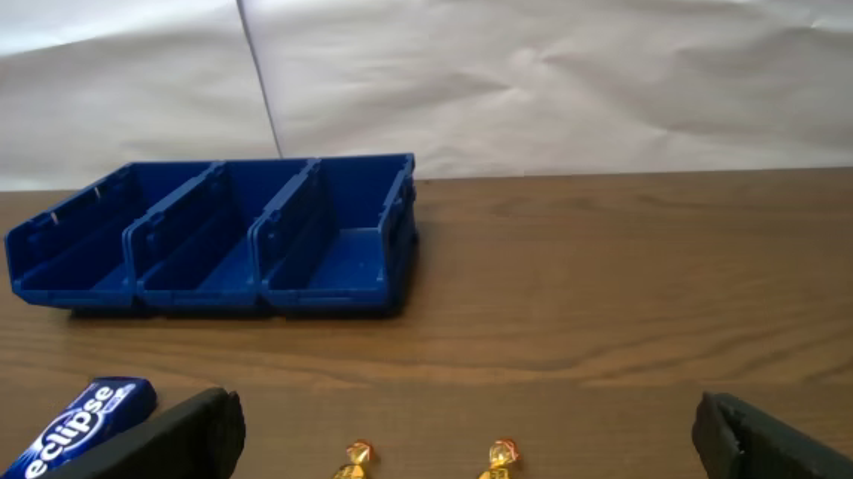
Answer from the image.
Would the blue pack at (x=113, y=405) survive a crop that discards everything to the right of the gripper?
yes
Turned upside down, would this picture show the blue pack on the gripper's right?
yes
